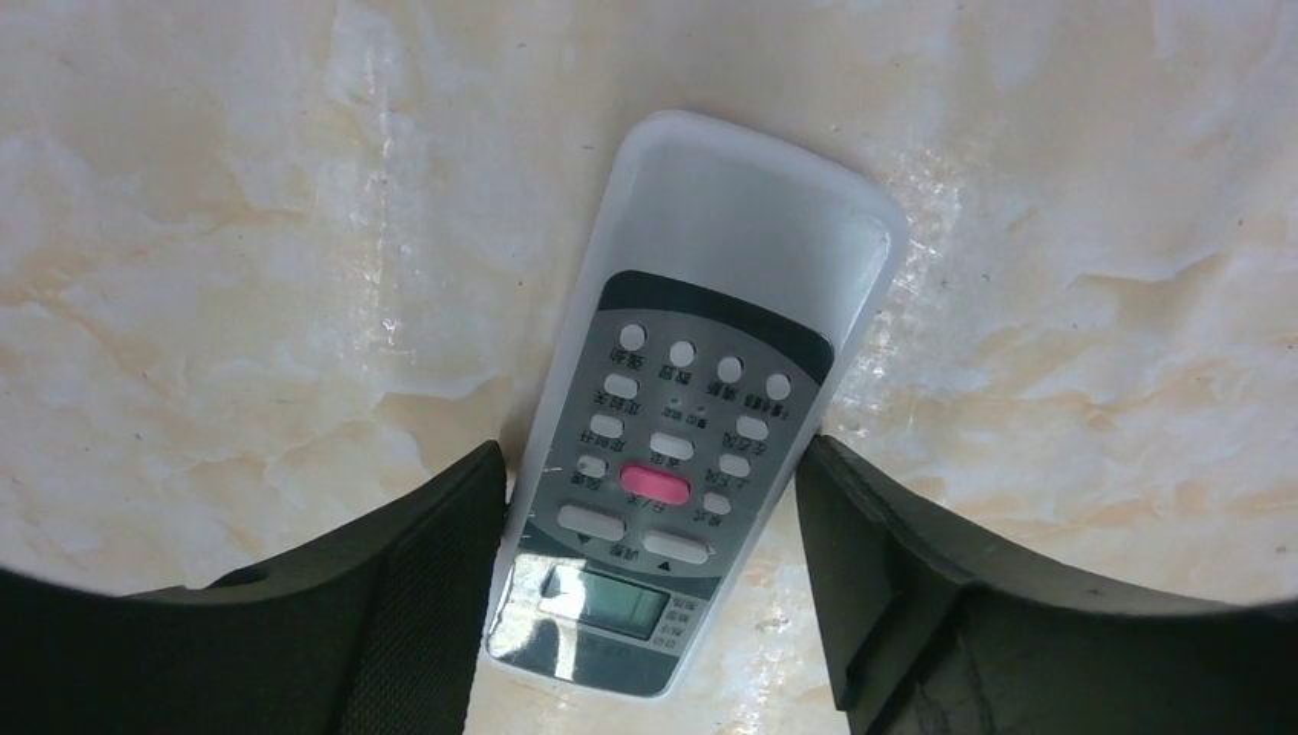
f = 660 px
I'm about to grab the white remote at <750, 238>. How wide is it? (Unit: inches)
2.0 in.
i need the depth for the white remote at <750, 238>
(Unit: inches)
4.5 in.
